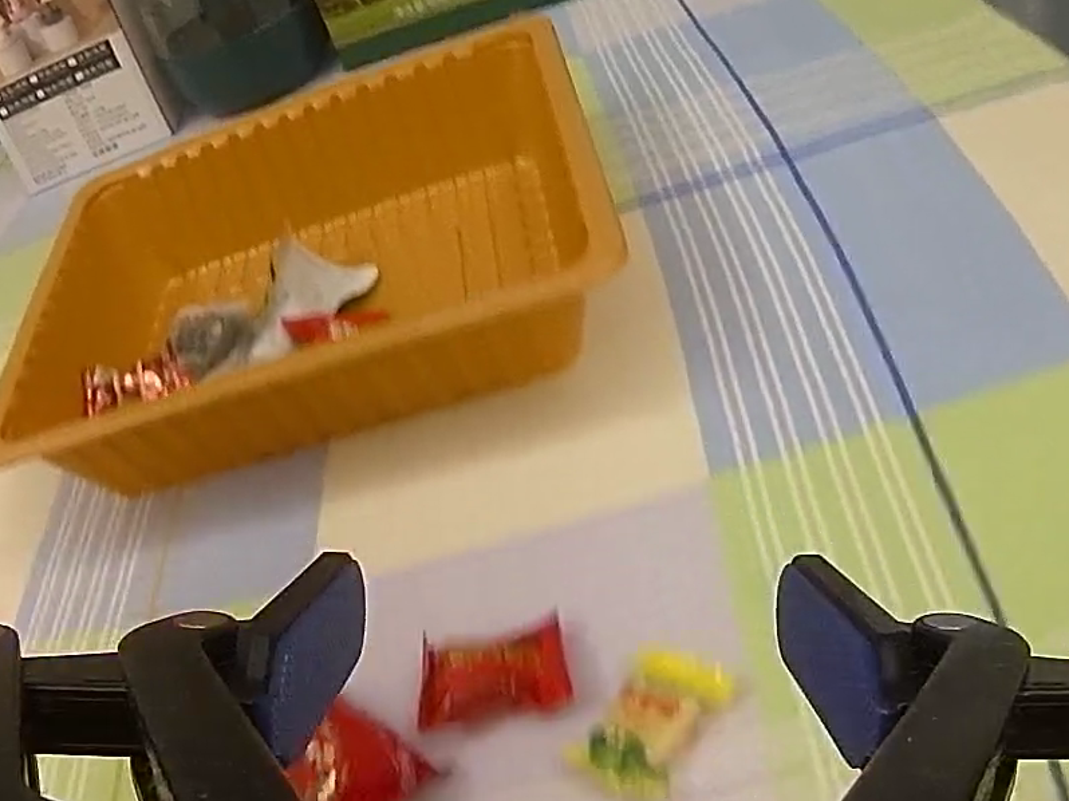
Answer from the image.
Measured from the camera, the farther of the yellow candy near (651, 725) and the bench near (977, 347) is the bench.
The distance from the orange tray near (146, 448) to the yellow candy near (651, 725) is 234 mm.
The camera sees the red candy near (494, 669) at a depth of 284 mm.
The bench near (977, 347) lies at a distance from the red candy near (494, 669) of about 204 mm.
